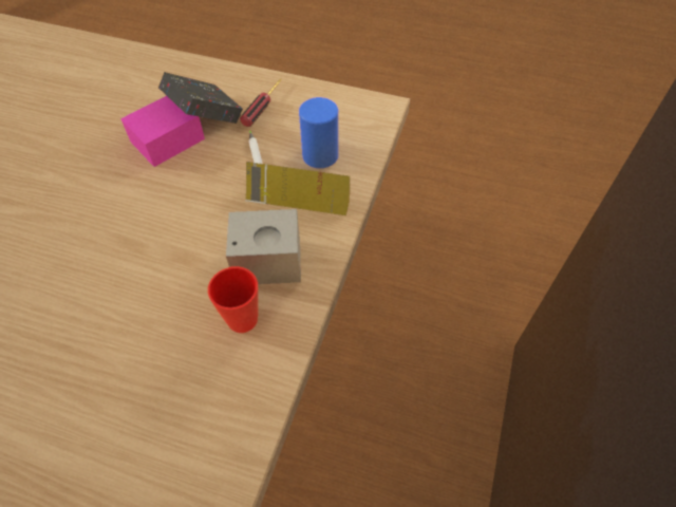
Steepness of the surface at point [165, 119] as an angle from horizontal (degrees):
0°
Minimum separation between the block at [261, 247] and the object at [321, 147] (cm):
12.3 centimetres
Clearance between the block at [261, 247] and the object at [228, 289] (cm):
2.1 centimetres
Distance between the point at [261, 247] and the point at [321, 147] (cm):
18.9 centimetres
